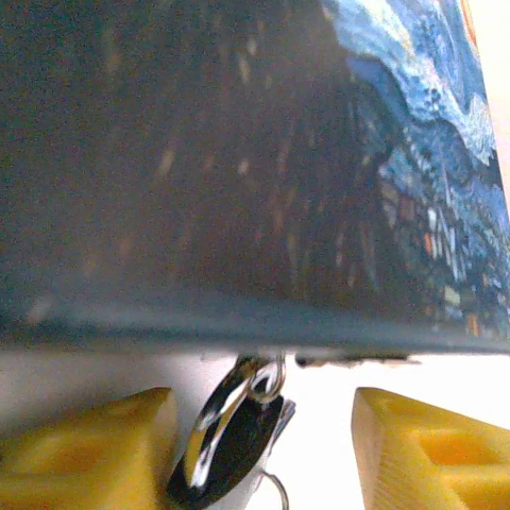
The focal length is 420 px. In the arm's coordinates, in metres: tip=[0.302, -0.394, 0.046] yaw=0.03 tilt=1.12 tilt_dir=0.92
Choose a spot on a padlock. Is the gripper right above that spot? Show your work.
Padlock: pixel (232, 452)
Where the gripper would land: (262, 409)
Offset right in the picture ≈ -0.006 m
Offset up in the picture ≈ -0.009 m
Picture right, in the arm's axes = (cos(yaw), sin(yaw)) = (cos(0.03), sin(0.03)) = (1.000, 0.030)
Picture up, in the arm's axes = (-sin(yaw), cos(yaw)) = (-0.030, 1.000)
Move = offset right × picture right + offset up × picture up = -0.006 × (1.000, 0.030) + (-0.009) × (-0.030, 1.000) = (-0.006, -0.009) m
Goal = tip + move = (0.302, -0.394) + (-0.006, -0.009) = (0.296, -0.403) m
Length of the move = √((-0.006)² + (-0.009)²) = 0.011 m
Lined up (within 0.02 m)? 0.011 < 0.02, so yes
